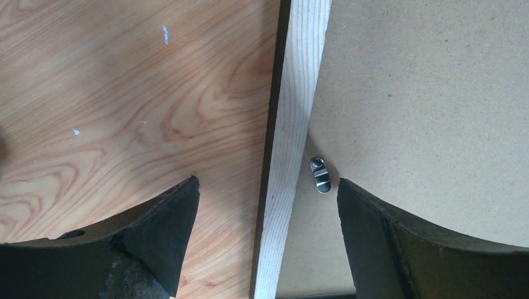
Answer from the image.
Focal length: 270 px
left or right of the gripper, the small metal clip?
right
Left or right: where is the plain brown fibreboard backing board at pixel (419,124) relative to the jaws?
right
Ignoring left-right and up-down, how far ahead of the fingers along the gripper's axis is the small metal clip? [centimetres]
0.9 centimetres
how far forward must the claw go to be level with the plain brown fibreboard backing board
[centimetres]
2.5 centimetres
